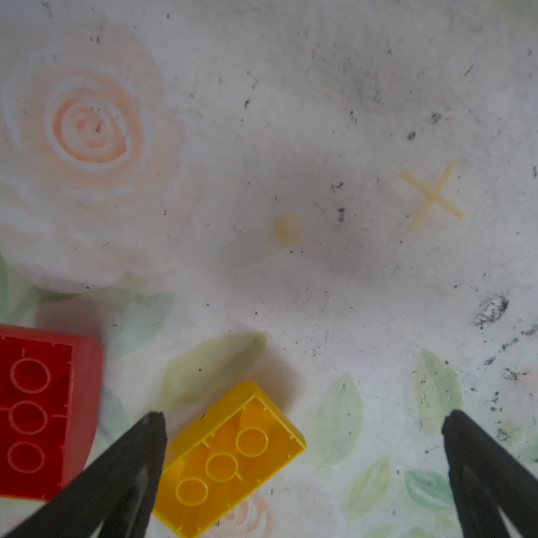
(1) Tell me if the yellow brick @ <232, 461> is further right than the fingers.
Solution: No.
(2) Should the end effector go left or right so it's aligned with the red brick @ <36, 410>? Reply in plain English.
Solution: Horizontally, the red brick @ <36, 410> is offset from the gripper to the left.
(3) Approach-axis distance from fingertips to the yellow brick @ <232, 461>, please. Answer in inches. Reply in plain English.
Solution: To be level with the yellow brick @ <232, 461>, the gripper must still advance 0.5 inches.
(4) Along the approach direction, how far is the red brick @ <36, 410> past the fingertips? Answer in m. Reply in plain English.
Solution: The forward distance from the fingertips along the tool axis to the red brick @ <36, 410> is 0.015 meters.
